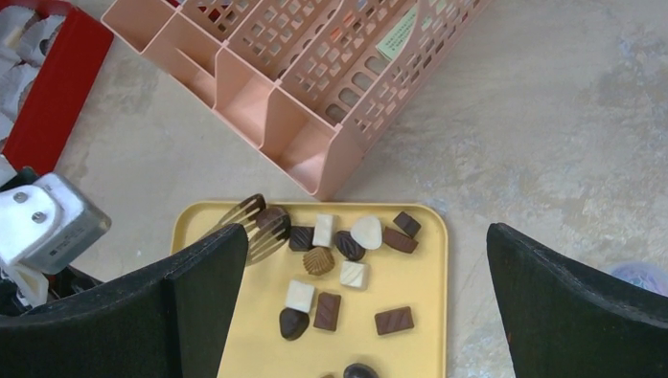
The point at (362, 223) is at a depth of 16 in.
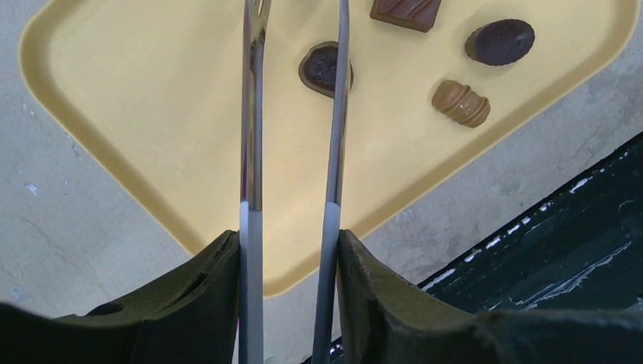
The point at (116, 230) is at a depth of 10 in.
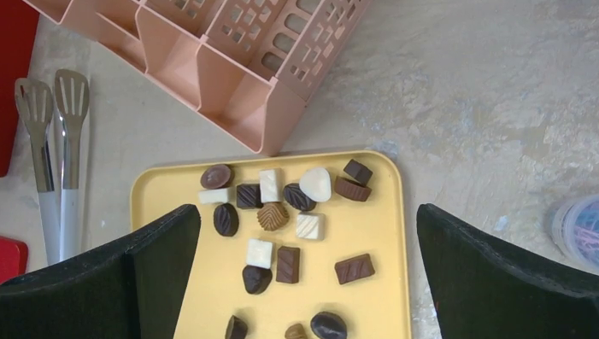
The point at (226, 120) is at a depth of 16 in.
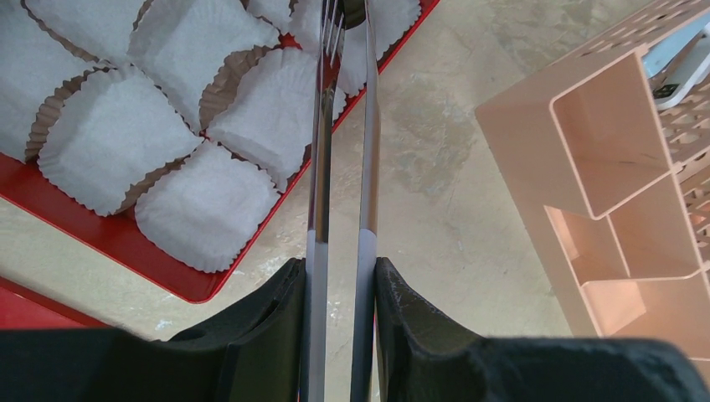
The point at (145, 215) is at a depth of 10 in.
